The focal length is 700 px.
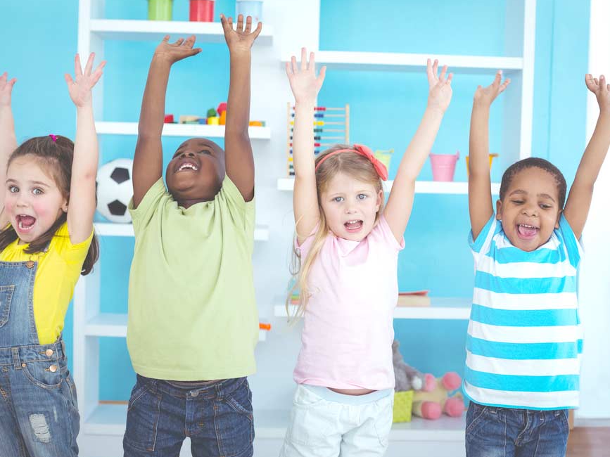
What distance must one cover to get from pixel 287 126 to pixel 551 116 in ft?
4.10

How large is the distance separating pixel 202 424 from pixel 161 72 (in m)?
0.85

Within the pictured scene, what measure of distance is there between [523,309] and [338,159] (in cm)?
58

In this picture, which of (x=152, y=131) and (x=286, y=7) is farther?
(x=286, y=7)

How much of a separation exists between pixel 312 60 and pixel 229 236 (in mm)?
467

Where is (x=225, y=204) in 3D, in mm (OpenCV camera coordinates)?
(-191, -58, 1670)

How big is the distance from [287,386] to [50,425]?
48.3 inches

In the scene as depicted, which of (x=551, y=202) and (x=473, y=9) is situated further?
(x=473, y=9)

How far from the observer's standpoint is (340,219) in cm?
171

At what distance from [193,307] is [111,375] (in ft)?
5.40

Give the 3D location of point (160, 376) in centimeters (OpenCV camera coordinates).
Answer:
(-33, 34, 159)

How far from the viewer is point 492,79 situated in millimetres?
3001

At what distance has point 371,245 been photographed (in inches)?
67.9

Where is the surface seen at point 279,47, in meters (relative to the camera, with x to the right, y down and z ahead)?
(-0.10, -0.69, 2.66)

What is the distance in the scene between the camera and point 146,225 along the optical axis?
169 centimetres

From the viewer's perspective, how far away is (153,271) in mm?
1621

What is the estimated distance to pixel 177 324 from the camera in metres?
1.60

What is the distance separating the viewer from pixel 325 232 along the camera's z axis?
1746 mm

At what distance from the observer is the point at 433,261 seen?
3084 millimetres

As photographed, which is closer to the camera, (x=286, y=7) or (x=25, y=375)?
(x=25, y=375)

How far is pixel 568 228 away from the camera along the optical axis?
1.77 meters
